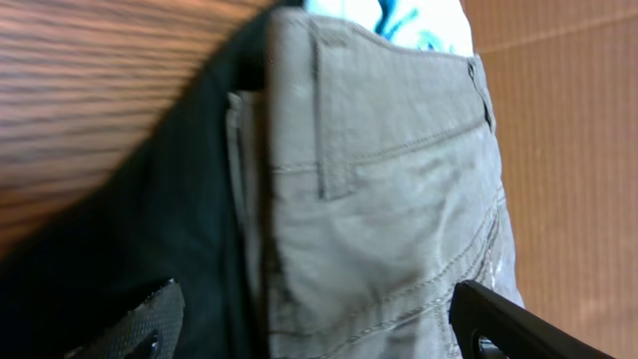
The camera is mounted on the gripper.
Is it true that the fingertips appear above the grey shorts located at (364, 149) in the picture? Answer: No.
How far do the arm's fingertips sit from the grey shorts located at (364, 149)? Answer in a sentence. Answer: Measured from the fingertips, the grey shorts located at (364, 149) is 4.8 centimetres away.
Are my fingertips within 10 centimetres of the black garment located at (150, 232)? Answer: yes
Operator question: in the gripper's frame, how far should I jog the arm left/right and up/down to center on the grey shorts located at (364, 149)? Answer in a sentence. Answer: In the end effector's frame, pointing the fingers straight at the grey shorts located at (364, 149) calls for a shift of 1.5 centimetres right and 3.6 centimetres up.
